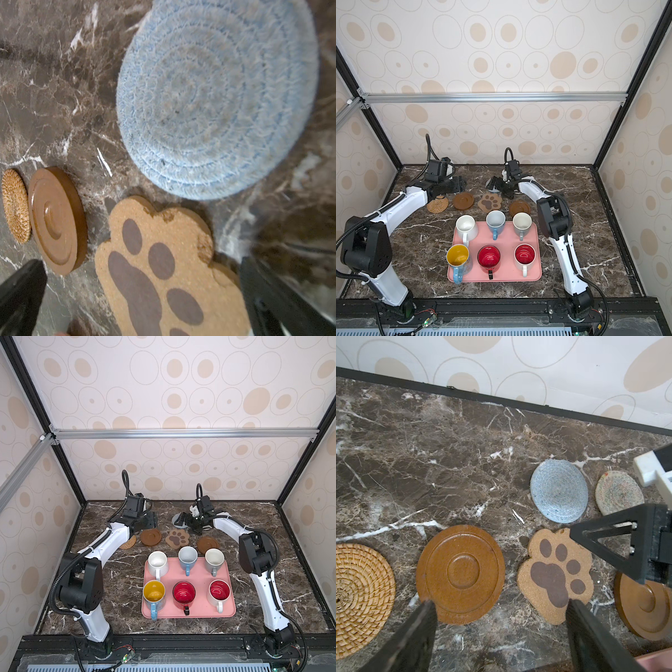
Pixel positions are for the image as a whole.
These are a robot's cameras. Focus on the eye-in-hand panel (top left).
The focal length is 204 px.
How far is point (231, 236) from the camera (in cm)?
10.7
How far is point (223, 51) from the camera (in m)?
0.095
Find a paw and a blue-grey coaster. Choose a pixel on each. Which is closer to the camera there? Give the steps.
Paw: pixel (160, 271), depth ≈ 13.2 cm
Blue-grey coaster: pixel (217, 90), depth ≈ 9.8 cm
Compare the depths: 9.8 < 13.2
Answer: blue-grey coaster
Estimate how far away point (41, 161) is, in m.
0.243
